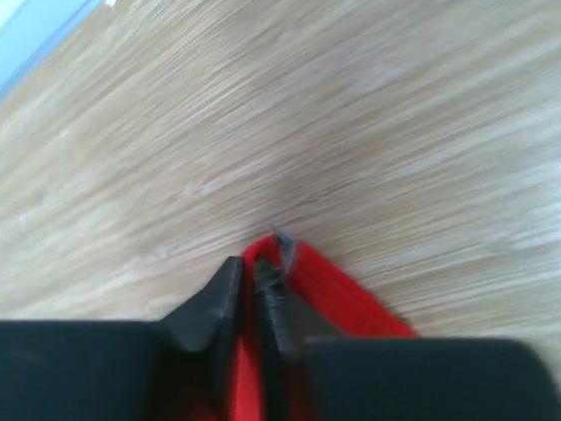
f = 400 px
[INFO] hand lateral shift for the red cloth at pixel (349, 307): 4 cm right.
